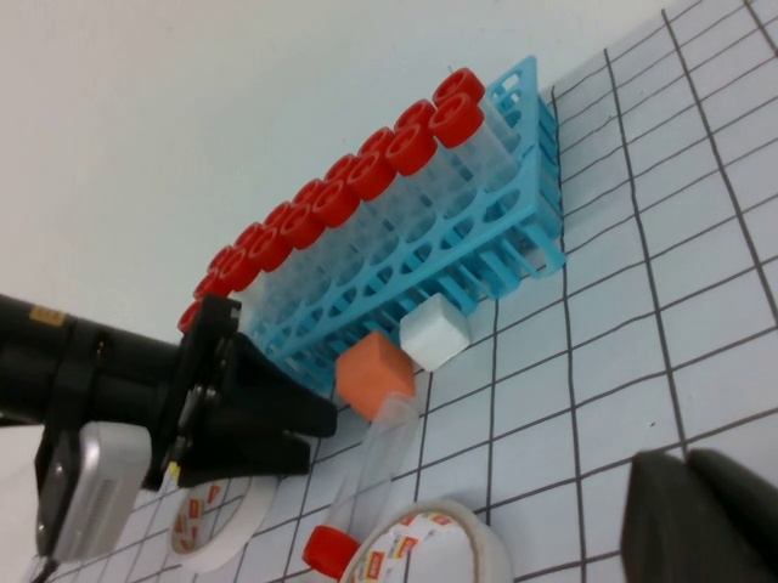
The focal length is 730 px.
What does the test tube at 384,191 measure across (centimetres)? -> Approximately 2.6 centimetres.
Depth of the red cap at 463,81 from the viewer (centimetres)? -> Somewhere near 41.6 centimetres.
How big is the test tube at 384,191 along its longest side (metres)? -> 0.059 metres end to end.
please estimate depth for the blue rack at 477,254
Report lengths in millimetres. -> Around 415 millimetres.
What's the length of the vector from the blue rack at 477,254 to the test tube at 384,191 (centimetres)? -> Around 6.8 centimetres.
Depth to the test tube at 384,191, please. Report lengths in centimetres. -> The camera is 43.6 centimetres from the test tube at 384,191.
